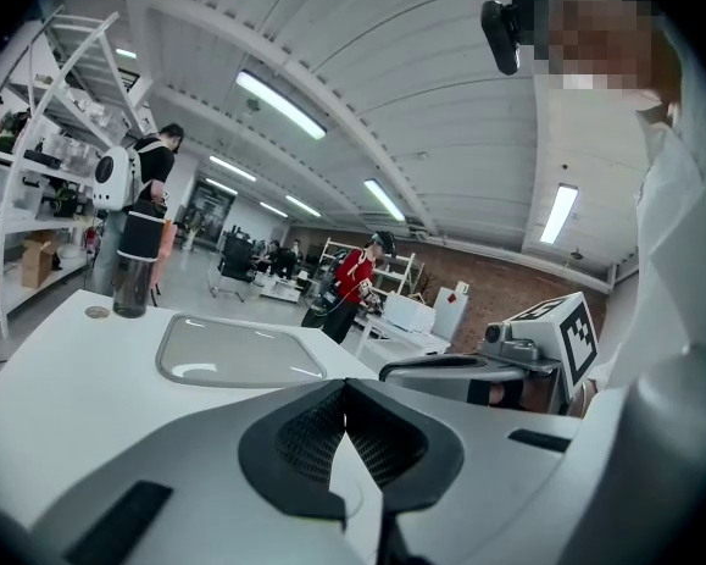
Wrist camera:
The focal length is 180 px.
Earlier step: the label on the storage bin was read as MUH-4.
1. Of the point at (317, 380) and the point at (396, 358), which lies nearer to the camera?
The point at (317, 380), I think.
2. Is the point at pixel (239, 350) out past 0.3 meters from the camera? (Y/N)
Y
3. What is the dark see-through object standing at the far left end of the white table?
A bottle with a black sleeve
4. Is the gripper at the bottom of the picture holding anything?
No, its black jaws don't appear to be holding anything.
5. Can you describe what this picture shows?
A wide-angle view over a gripper and a white table in a large workshop-like room, with people standing in the background, shelves on the left and long lights on the ceiling.
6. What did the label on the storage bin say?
MUH-4
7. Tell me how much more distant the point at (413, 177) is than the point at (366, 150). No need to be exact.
Around 0.5 meters deeper.
